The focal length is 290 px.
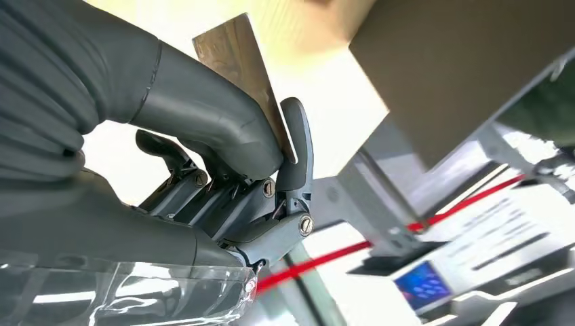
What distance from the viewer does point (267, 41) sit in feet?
1.23

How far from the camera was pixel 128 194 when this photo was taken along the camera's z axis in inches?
18.77

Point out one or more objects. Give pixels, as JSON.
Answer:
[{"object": "card", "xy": [244, 75]}]

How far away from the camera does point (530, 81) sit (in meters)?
0.21
